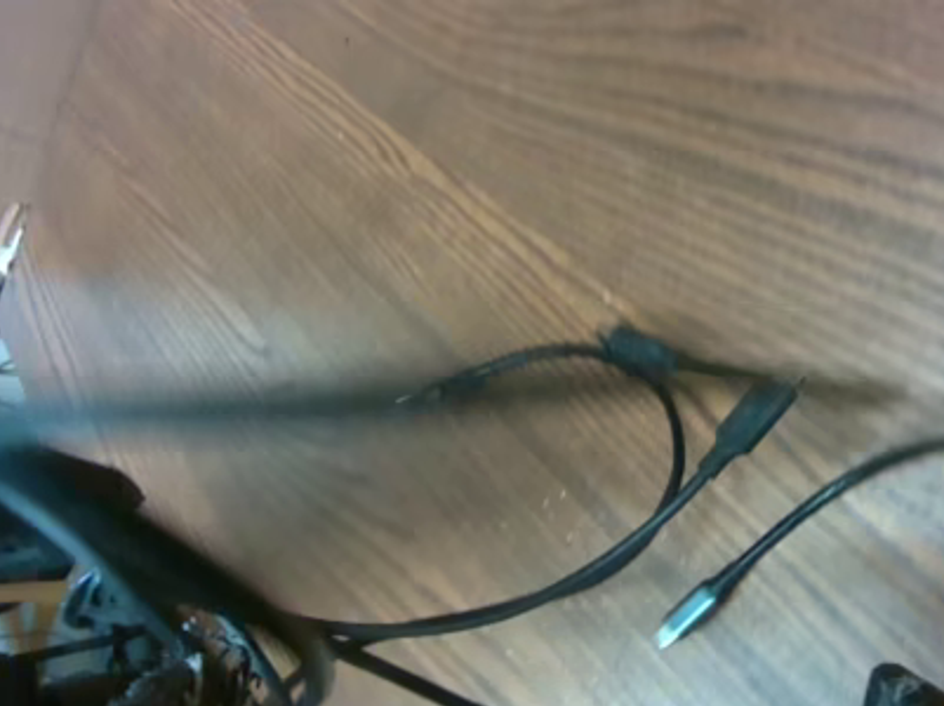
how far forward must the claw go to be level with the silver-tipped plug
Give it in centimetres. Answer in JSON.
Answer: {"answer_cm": 17.2}
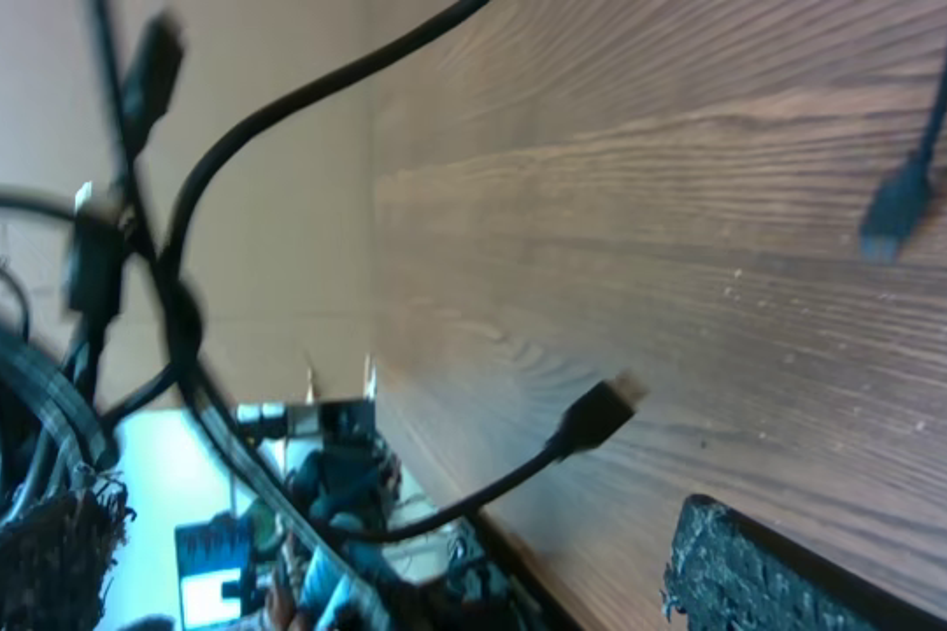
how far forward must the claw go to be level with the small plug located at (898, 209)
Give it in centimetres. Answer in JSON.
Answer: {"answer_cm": 14.3}
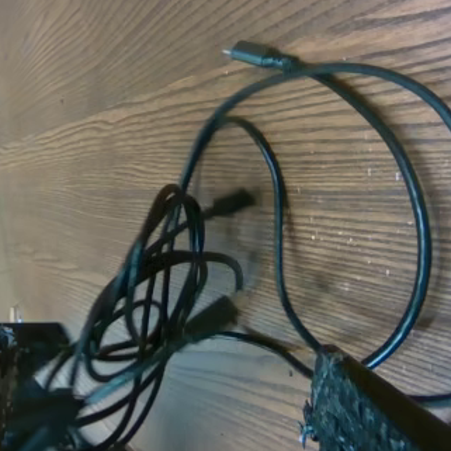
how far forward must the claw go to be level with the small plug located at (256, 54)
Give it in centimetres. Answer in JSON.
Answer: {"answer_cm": 17.8}
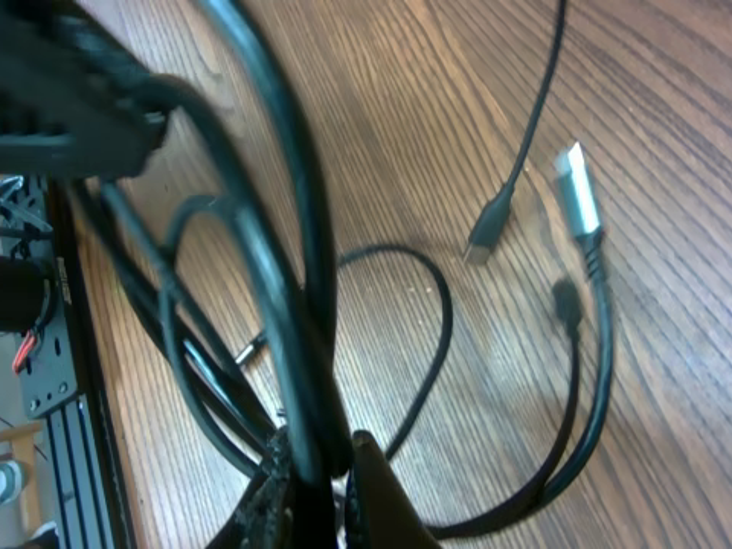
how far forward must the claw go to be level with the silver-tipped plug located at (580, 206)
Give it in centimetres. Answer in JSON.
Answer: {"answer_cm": 18.2}
